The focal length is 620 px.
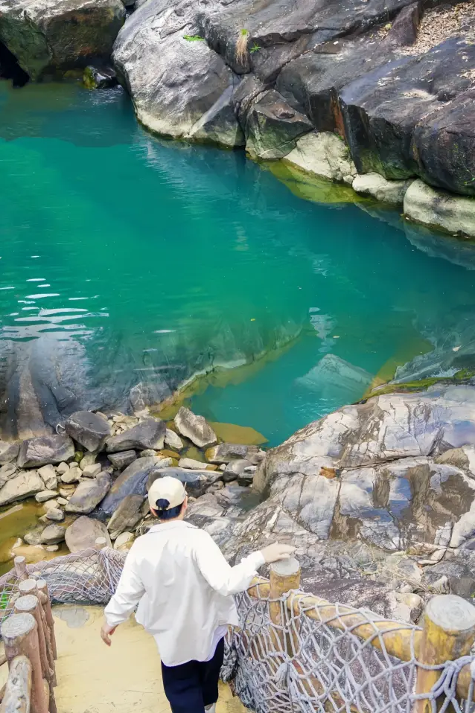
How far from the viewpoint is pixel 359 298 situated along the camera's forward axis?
10641mm

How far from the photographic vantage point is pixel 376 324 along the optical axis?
985cm

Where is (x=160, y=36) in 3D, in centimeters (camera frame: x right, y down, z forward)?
(-234, -972, 1869)

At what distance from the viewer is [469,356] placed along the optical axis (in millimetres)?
8578

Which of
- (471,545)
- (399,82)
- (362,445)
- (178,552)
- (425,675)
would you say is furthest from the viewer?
(399,82)

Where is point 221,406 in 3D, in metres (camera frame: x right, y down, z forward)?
(-0.22, 0.69, 8.41)

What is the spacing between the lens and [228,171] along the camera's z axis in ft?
52.0

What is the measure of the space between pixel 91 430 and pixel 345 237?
7.37m

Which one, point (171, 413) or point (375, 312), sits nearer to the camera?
point (171, 413)

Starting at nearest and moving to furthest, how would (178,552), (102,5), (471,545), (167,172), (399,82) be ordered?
(178,552) < (471,545) < (399,82) < (167,172) < (102,5)

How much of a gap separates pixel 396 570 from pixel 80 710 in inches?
84.8

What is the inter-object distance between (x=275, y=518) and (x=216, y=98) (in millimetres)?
14647

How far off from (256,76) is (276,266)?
734 cm

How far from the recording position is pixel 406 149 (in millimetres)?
12516

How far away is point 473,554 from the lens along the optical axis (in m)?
4.20

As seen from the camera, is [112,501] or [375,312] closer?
[112,501]

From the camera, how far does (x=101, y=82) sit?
22.0 meters

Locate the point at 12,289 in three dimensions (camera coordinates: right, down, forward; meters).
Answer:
(-3.80, -1.14, 10.41)

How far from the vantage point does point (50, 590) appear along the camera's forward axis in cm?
452

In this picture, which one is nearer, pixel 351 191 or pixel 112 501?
pixel 112 501

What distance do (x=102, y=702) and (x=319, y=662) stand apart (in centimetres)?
174

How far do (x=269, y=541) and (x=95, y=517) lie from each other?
2809mm

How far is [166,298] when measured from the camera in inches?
406
